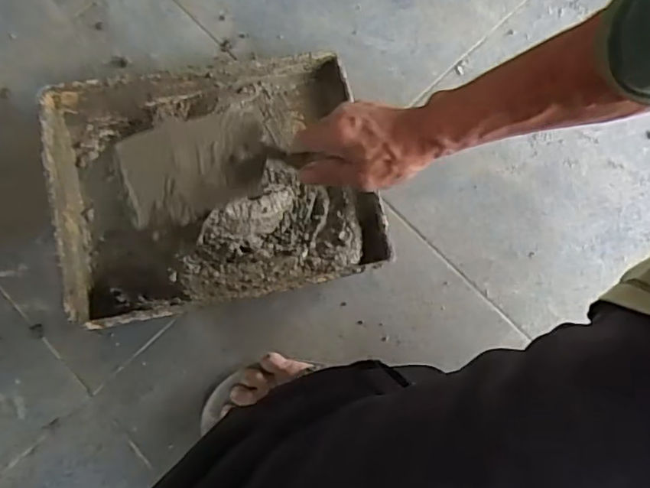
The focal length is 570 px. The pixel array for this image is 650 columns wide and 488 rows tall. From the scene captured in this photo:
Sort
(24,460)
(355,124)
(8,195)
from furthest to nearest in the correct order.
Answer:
(8,195) > (24,460) > (355,124)

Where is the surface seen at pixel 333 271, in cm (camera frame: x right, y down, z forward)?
(0.9, 3.1, 62.9)

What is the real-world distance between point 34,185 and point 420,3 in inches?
21.58

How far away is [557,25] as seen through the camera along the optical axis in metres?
0.77

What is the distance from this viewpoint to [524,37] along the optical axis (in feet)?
2.50

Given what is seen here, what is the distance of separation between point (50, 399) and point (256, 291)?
0.856 ft

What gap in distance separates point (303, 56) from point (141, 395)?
43.6cm

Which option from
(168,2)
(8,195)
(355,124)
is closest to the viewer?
(355,124)

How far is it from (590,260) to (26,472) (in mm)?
679

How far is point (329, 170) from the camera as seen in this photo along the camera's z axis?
20.17 inches

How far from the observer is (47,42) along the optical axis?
2.449 feet

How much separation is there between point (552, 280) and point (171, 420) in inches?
18.31

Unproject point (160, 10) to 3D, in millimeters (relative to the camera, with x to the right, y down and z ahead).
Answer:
(-218, -310, 761)

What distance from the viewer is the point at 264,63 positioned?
68.6cm

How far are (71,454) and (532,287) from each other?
0.55m

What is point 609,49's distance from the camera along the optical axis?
38.2 centimetres

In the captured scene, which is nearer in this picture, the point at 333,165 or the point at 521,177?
the point at 333,165

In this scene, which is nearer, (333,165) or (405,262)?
(333,165)

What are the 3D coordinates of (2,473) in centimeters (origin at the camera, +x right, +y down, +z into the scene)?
(-34.3, 24.4, 61.1)

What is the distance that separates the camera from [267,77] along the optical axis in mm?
701

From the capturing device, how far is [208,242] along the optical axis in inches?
24.85

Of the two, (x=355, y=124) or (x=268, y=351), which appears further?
(x=268, y=351)

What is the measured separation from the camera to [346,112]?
49.8 cm
